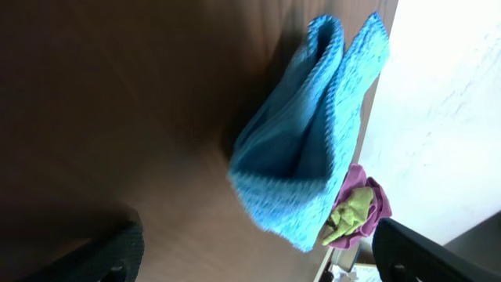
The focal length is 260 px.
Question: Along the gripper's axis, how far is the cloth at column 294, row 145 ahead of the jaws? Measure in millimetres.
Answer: About 38 mm.

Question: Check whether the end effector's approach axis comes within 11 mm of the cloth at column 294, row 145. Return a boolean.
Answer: False

